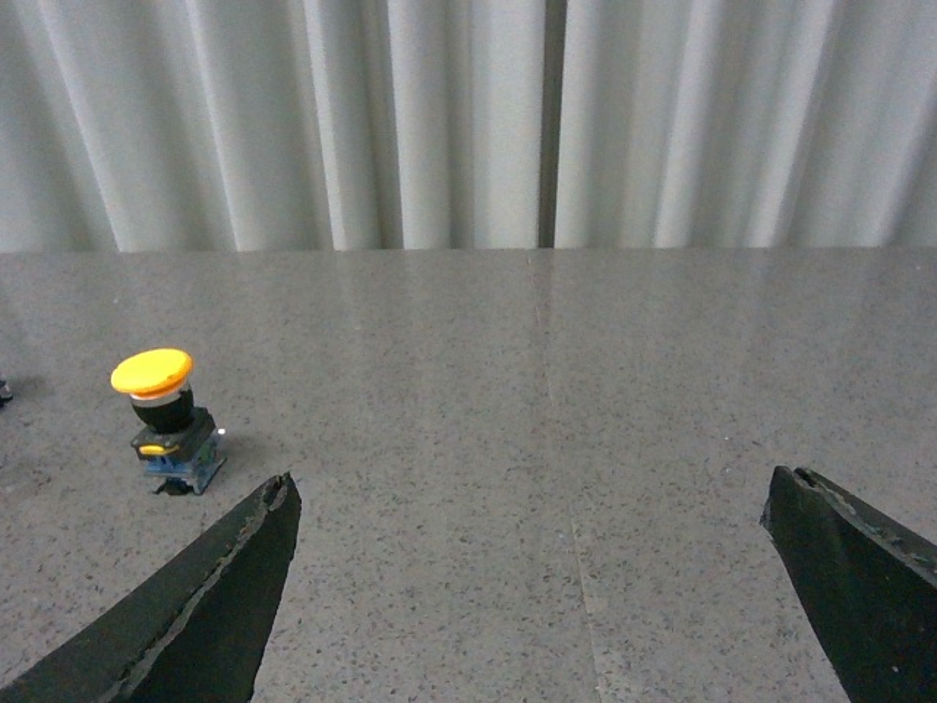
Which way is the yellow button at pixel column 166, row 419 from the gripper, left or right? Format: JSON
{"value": "left"}

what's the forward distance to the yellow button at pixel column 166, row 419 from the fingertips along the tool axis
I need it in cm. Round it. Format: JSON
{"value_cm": 18}

